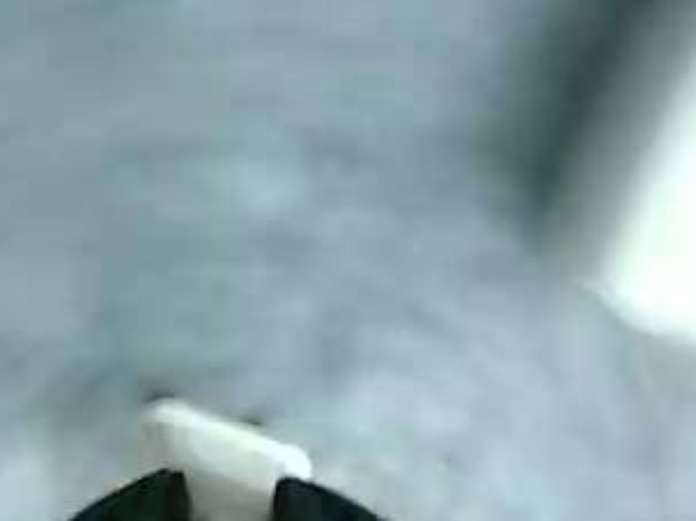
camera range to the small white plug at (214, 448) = 0.13 m
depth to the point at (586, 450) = 0.14 m
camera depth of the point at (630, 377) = 0.15 m
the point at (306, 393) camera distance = 0.14 m
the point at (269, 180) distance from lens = 0.14 m
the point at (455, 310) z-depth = 0.14 m
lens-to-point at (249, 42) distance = 0.14 m
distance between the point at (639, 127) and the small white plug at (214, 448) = 0.08 m
